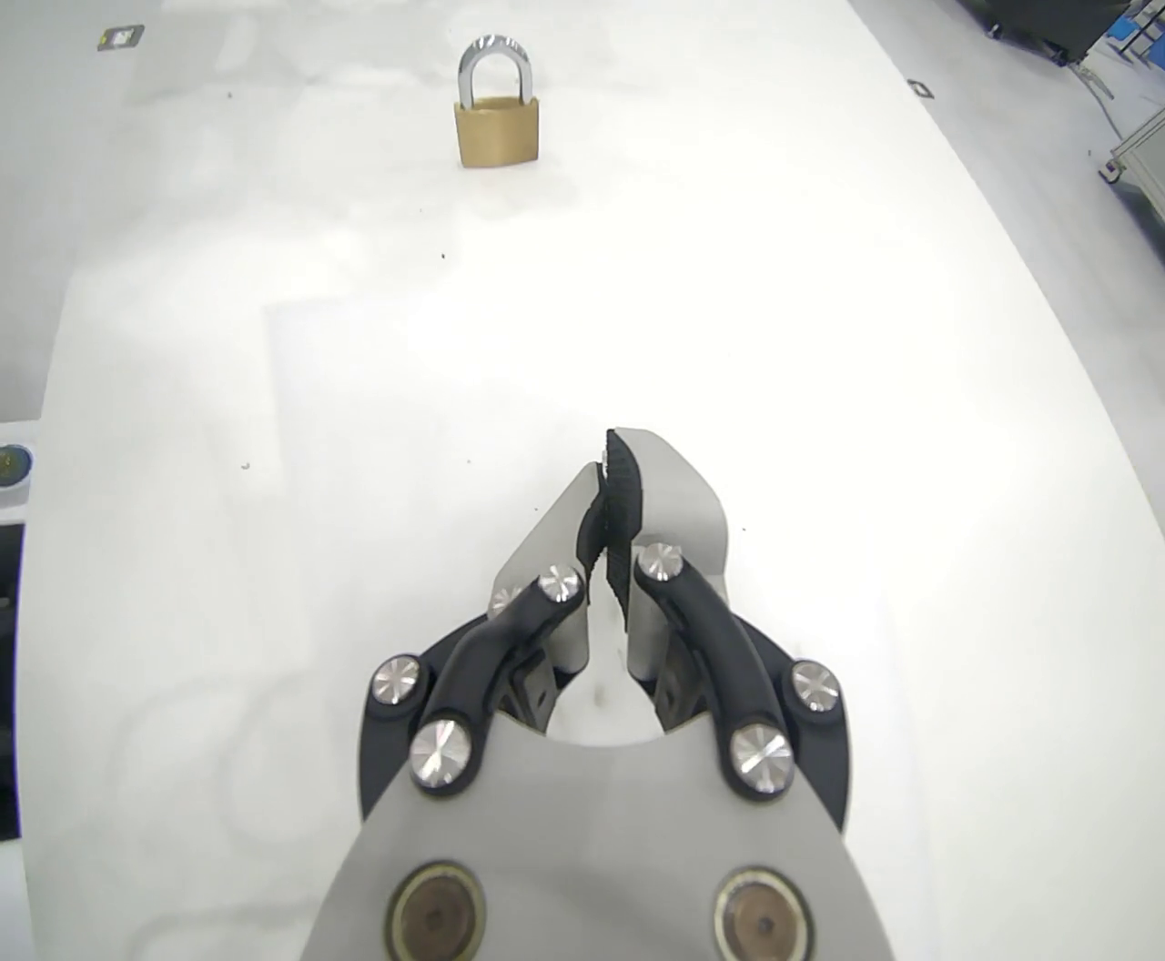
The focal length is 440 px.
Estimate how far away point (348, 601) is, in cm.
16.3
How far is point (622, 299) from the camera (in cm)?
23.2
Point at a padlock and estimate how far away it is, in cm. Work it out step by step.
Pixel: (496, 126)
Endpoints: (458, 101), (538, 101)
Apparent size = 538 - 458 = 80 px
Actual size: about 4.3 cm
Distance from the camera = focal length * actual size / apparent size = 440 * 4.3 / 80 = 23.6 cm
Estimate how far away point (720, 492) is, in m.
0.201
